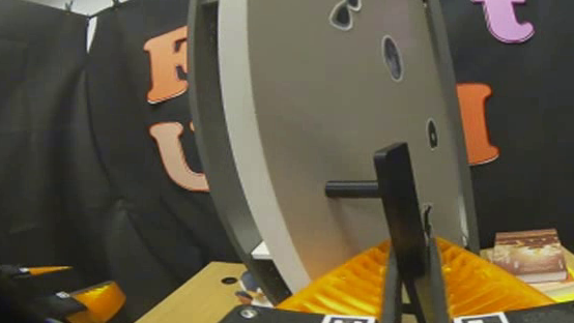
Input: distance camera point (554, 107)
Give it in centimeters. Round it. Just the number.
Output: 80
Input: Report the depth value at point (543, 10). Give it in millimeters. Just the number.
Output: 760
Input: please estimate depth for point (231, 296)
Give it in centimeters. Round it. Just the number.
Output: 105
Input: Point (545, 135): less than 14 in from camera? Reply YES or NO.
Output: NO
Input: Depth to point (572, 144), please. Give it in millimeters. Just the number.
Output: 788
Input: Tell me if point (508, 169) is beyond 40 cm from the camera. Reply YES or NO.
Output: YES
